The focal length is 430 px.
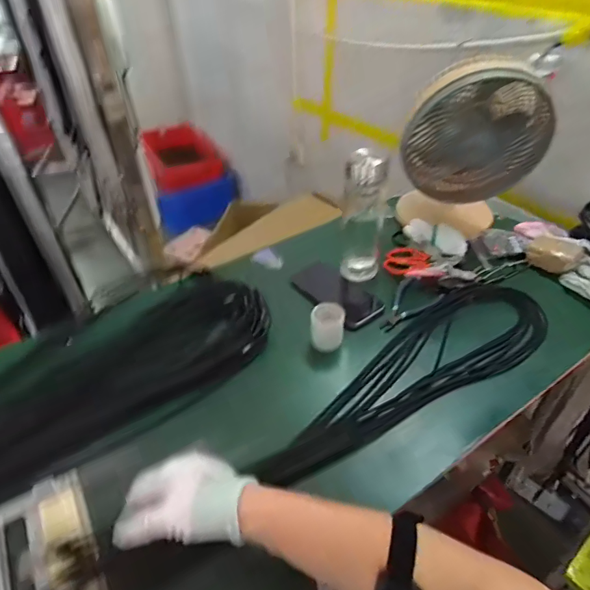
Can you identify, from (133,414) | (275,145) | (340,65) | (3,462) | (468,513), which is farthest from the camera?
(275,145)

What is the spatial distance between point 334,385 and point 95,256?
1.58 meters

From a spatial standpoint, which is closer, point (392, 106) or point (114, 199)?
point (114, 199)

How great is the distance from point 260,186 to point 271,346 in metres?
1.44

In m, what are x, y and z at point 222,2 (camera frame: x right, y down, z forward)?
(-0.265, -1.071, 1.561)

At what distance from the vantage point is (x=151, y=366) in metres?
0.66

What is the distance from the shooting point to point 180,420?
0.65m

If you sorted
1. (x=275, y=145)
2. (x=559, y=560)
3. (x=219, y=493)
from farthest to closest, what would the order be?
(x=275, y=145) → (x=559, y=560) → (x=219, y=493)

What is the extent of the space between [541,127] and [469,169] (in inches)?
5.03

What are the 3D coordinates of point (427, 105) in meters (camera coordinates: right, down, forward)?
(0.196, -0.280, 0.630)

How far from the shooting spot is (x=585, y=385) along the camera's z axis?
2.613ft

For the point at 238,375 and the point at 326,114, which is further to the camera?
the point at 326,114

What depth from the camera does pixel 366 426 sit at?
0.54 meters

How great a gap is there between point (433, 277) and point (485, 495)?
52.1cm

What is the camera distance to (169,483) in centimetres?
40.0

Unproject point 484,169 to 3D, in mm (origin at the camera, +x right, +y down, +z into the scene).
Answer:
(312, -207, 702)

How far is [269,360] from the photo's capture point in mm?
646

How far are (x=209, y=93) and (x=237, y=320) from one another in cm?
165.8

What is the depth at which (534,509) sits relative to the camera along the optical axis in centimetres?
113.7

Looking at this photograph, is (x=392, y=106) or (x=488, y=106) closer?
(x=488, y=106)

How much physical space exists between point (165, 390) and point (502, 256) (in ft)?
1.98

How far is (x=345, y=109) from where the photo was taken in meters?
1.41

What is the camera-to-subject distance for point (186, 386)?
659 mm
